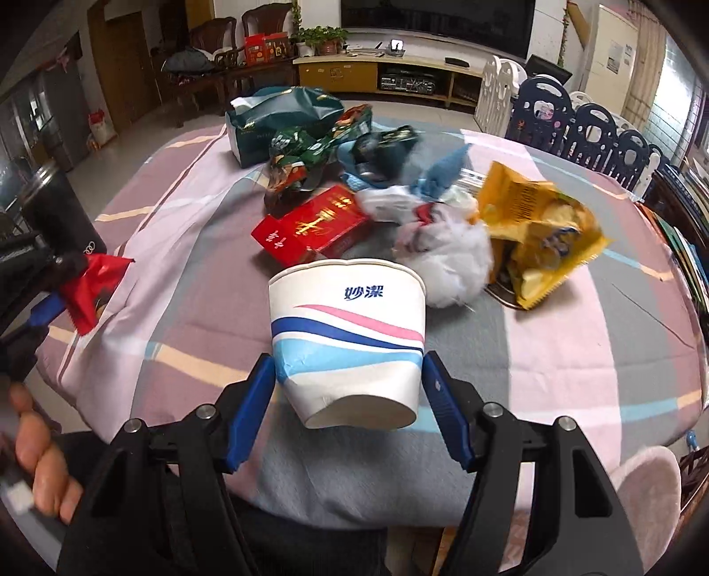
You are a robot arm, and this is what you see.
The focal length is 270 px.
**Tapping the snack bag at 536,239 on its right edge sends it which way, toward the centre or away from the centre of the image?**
toward the centre

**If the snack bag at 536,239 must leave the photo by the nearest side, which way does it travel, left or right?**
right

